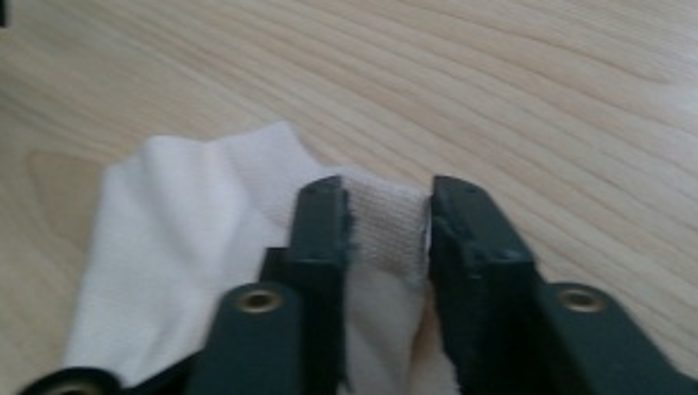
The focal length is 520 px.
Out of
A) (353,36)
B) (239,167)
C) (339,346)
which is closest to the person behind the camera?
(339,346)

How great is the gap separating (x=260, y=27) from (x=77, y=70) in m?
0.065

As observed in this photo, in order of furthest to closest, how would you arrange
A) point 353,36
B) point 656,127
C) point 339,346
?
point 353,36 → point 656,127 → point 339,346

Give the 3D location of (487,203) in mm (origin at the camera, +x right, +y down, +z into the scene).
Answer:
(24, 1, 89)

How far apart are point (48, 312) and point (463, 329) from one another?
10.7 centimetres

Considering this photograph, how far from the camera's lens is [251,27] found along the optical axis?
7.18 inches

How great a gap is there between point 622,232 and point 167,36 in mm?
158

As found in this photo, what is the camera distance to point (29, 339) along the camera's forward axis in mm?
127

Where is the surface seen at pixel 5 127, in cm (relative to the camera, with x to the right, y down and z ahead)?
(-11.1, -2.3, 16.6)

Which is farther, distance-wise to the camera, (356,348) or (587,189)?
(587,189)

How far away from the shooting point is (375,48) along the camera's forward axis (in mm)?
171

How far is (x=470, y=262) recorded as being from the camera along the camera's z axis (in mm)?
76

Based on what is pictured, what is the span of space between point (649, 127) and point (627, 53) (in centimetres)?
3.0

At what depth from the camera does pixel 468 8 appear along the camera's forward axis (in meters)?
0.178

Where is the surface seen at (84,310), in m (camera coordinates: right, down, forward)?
(-0.057, 0.024, 0.111)

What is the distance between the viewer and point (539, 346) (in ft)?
0.220

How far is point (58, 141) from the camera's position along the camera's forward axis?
0.161 metres

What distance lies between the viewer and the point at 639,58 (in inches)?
6.27

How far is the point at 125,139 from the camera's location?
15.9 centimetres

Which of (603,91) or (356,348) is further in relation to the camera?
(603,91)

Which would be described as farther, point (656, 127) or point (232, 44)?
point (232, 44)

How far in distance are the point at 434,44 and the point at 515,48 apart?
26 millimetres

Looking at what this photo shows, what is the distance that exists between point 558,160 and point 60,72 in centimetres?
16.5
